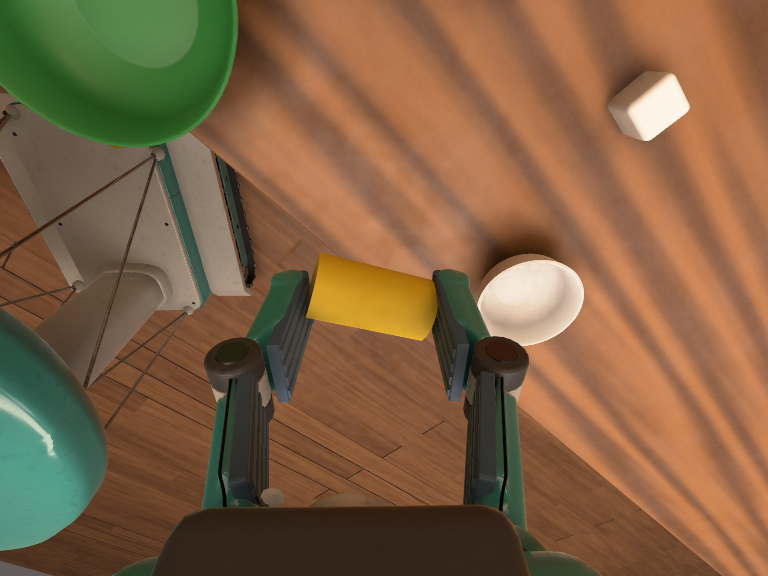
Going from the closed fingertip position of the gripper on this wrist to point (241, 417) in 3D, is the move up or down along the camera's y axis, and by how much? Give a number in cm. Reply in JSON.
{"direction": "down", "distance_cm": 1.9}

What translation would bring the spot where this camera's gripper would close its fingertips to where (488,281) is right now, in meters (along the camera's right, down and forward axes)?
(0.088, -0.015, 0.156)

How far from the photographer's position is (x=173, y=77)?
23.5 centimetres

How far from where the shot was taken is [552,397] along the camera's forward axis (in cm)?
41.6

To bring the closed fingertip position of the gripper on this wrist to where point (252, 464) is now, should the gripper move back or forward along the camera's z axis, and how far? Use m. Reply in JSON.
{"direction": "back", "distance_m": 0.060}

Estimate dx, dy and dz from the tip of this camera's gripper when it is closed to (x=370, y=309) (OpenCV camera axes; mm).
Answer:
(0, -3, -11)

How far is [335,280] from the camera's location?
0.122 meters

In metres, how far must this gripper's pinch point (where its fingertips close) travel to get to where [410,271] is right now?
0.194

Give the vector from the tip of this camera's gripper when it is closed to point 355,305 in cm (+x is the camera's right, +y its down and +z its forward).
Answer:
(-0.5, -0.4, -1.2)

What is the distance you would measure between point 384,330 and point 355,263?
26 mm

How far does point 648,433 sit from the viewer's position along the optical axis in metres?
0.452

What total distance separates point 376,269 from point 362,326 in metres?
0.021

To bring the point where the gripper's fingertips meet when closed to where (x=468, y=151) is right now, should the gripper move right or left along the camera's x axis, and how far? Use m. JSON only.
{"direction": "right", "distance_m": 0.067}

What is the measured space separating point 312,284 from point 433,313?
0.044 m

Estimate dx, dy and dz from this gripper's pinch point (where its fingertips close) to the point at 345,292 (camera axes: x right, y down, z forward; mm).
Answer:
(-8, -9, -14)

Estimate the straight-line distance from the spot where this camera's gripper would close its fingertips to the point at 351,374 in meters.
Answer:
1.385

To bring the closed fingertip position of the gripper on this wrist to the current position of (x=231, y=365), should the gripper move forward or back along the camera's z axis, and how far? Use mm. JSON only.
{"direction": "back", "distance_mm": 40}

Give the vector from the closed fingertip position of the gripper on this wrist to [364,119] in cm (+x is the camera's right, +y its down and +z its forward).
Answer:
(-0.9, -12.9, 12.3)

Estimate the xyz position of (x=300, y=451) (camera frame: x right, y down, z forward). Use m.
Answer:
(-0.399, 0.781, 1.750)

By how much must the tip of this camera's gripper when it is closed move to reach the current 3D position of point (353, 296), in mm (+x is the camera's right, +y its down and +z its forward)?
(-5, -7, -13)
